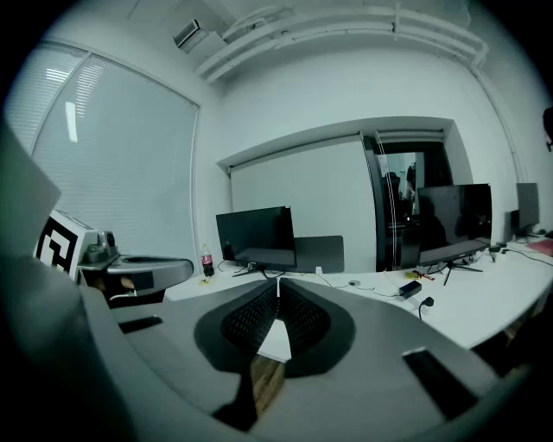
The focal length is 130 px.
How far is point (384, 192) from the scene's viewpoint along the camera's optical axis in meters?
0.868

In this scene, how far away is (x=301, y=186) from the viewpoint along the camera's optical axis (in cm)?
103.7

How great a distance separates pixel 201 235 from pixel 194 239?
0.072 meters

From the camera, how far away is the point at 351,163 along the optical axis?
2.866 feet

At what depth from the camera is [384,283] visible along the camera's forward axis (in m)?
0.520

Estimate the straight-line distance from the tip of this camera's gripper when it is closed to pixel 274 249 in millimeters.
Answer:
694

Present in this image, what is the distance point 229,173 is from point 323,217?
3.626ft

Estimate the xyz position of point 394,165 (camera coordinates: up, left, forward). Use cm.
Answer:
(42.6, -95.8, 82.3)

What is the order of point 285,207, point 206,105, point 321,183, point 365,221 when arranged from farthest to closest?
point 206,105 > point 321,183 > point 365,221 > point 285,207

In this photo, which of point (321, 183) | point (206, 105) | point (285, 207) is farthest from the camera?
point (206, 105)

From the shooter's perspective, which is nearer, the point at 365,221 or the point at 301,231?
the point at 365,221

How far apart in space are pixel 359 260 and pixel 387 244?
0.280m

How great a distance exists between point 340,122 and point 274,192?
76.0 centimetres

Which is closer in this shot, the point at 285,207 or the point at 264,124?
the point at 285,207

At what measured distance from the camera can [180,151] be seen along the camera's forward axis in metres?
0.950

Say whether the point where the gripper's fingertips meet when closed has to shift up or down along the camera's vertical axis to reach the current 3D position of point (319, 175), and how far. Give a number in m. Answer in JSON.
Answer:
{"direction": "up", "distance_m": 0.377}

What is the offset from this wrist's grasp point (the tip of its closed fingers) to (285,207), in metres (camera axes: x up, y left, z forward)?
(0.105, -0.050, 0.617)

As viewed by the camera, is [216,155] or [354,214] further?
[216,155]

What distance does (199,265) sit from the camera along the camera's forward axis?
1.018m

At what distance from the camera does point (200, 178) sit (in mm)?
1100

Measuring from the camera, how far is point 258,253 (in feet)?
2.769

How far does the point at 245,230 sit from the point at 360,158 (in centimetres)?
99.9

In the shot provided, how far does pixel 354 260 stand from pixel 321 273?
30.9cm

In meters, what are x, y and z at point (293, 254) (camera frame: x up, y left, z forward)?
(-0.215, -0.089, 0.734)

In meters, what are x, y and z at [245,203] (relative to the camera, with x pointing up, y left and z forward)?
(0.136, 0.319, 1.272)

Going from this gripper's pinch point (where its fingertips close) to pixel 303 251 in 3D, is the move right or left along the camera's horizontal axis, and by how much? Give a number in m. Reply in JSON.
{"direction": "right", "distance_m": 0.174}

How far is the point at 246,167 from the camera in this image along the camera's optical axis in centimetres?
127.0
